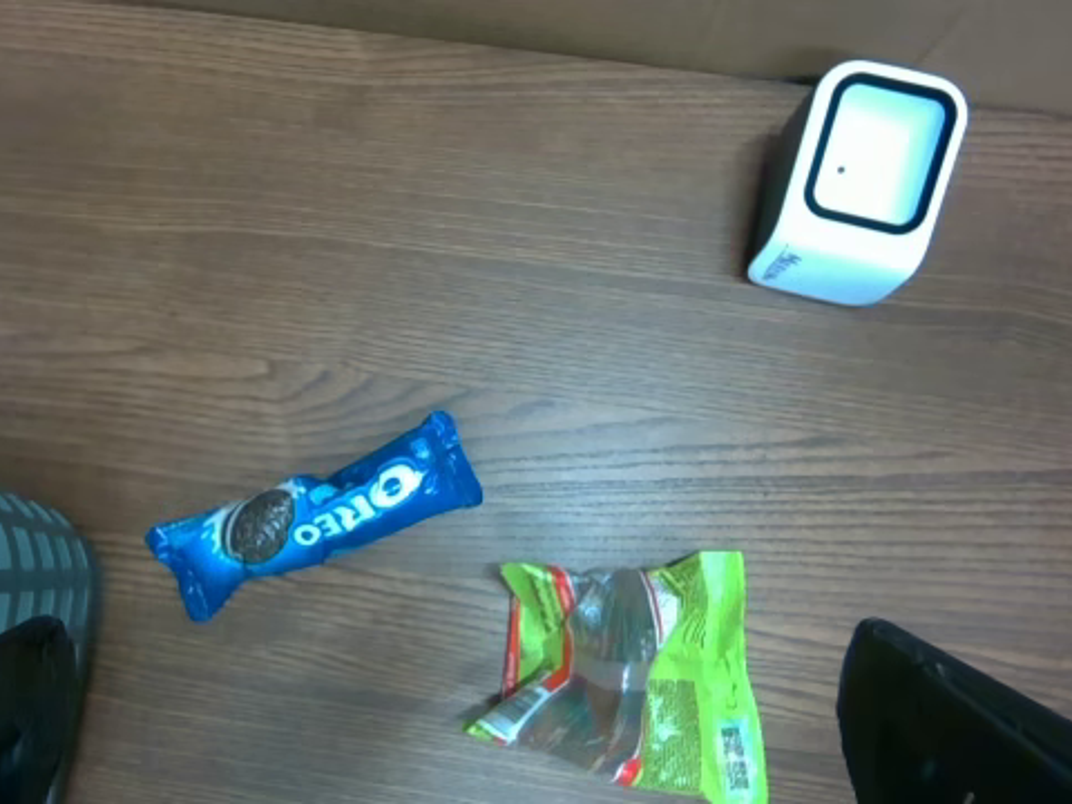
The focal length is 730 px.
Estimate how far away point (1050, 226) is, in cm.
49.5
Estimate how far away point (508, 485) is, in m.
0.46
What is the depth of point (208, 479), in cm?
45.8
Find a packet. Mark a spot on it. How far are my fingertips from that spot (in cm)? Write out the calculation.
Where the fingertips would meet: at (441, 660), depth ≈ 9.5 cm
Packet: at (630, 702), depth ≈ 38.7 cm
Forward = object depth − fingertip depth = 38.7 − 9.5 = 29.2 cm
Right of the fingertips ≈ 9.8 cm
Down from the fingertips ≈ 12.6 cm
Straight-line distance = √(forward² + right² + down²) = √(29.2² + 9.8² + 12.6²) = 33.3 cm
